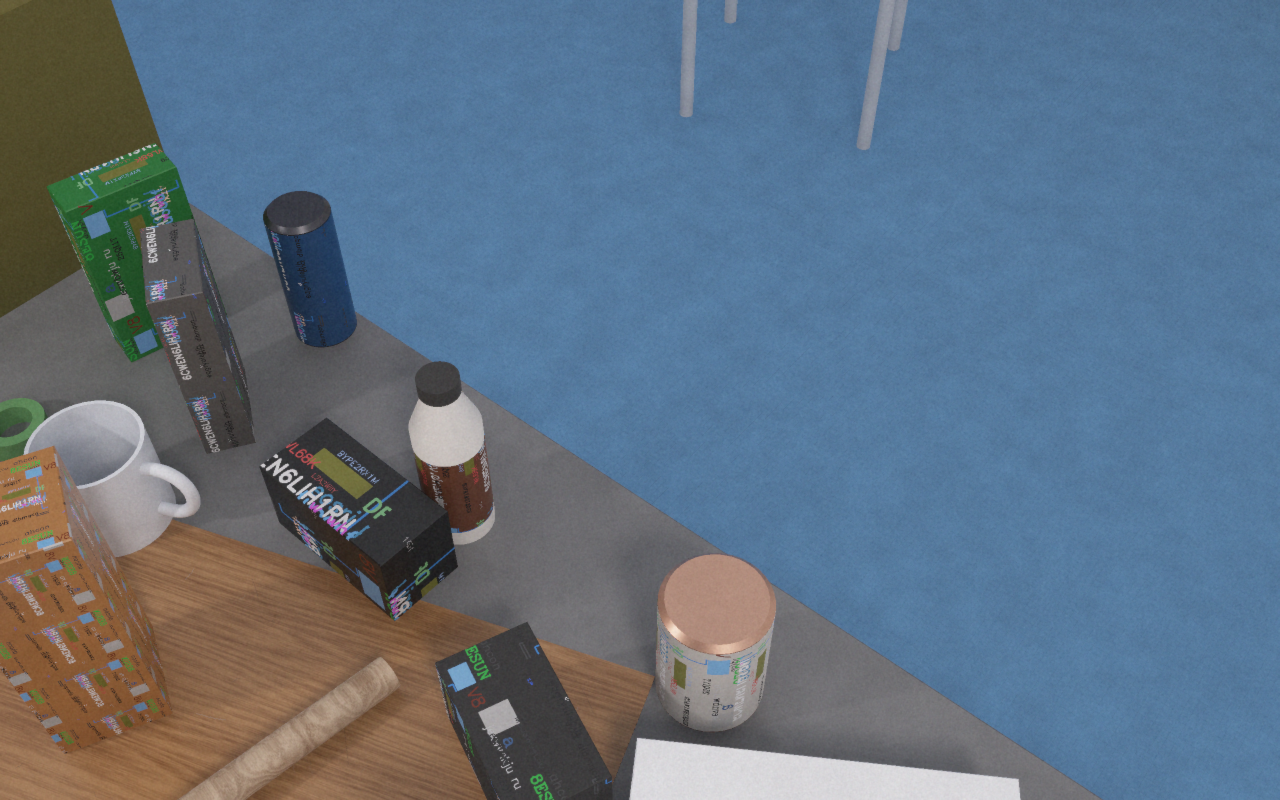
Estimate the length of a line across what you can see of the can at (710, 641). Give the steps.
True span ≈ 7.1 cm
Endpoints: (656, 640), (770, 644)
Span in pixels = √((770 - 656)² + (644 - 640)²) = 114 px
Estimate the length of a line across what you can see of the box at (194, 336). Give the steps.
True span ≈ 18.3 cm
Endpoints: (157, 226), (233, 447)
Span in pixels = √((233 - 157)² + (447 - 226)²) = 234 px
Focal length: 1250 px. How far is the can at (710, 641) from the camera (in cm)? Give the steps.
Distance from the camera = focal length × true span / span in pixels = 1250 × 7.1 / 114 = 77.9 cm
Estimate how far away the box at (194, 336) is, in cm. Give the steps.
Distance from the camera = focal length × true span / span in pixels = 1250 × 18.3 / 234 = 97.8 cm
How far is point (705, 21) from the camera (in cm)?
289.7
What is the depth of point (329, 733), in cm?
81.9
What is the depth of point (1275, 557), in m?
1.911
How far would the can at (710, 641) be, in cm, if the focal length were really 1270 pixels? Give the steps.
Distance from the camera = focal length × true span / span in pixels = 1270 × 7.1 / 114 = 79.1 cm
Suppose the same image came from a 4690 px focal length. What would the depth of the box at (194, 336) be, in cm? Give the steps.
Distance from the camera = focal length × true span / span in pixels = 4690 × 18.3 / 234 = 366.8 cm
